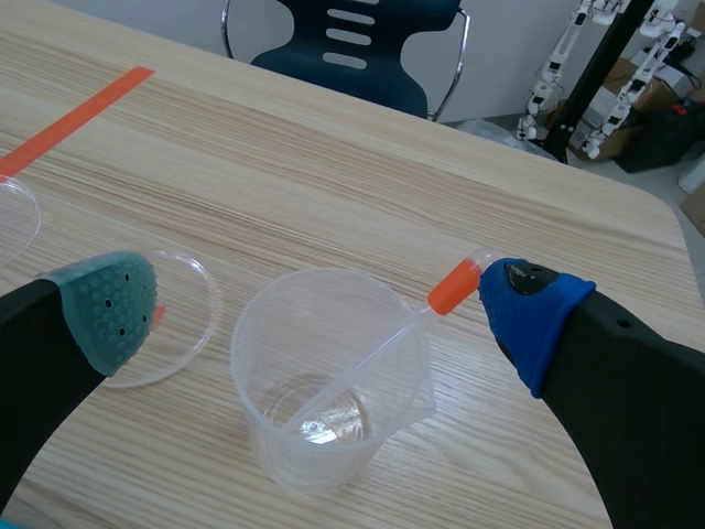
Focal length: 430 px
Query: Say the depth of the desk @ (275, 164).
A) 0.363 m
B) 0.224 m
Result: A
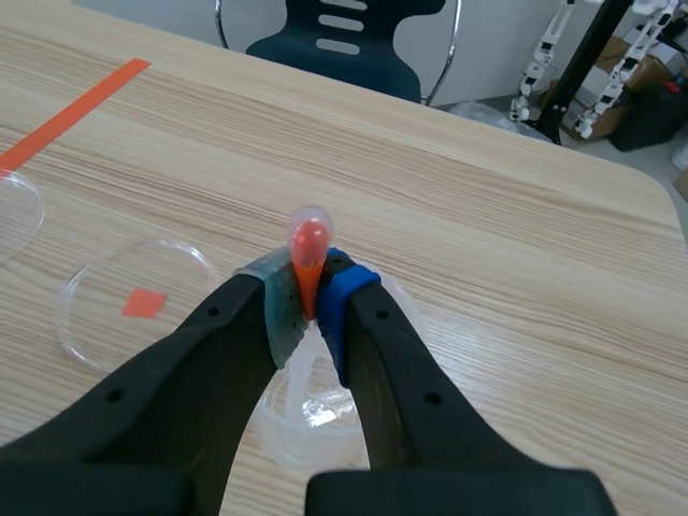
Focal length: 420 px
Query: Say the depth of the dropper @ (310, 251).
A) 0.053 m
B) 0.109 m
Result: B
